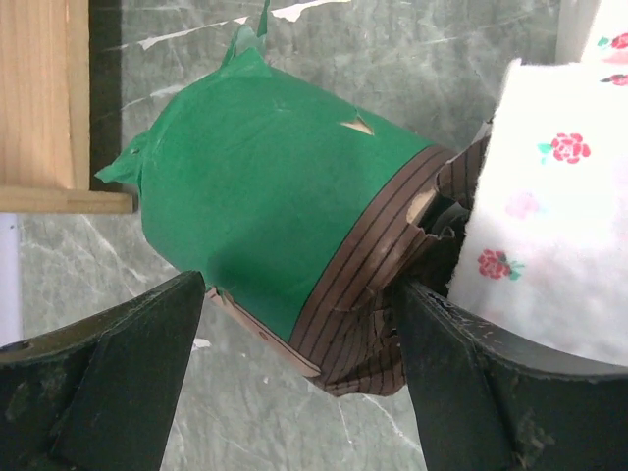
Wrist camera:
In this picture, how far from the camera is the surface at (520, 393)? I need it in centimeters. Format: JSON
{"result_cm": 6.1}
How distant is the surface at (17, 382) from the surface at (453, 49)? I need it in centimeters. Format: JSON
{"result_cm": 22.8}
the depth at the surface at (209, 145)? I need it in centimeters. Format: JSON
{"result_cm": 15.5}
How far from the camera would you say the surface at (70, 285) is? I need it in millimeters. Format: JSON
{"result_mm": 337}
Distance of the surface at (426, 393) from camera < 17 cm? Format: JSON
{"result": true}
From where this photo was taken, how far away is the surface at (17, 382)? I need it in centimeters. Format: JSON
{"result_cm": 6.1}
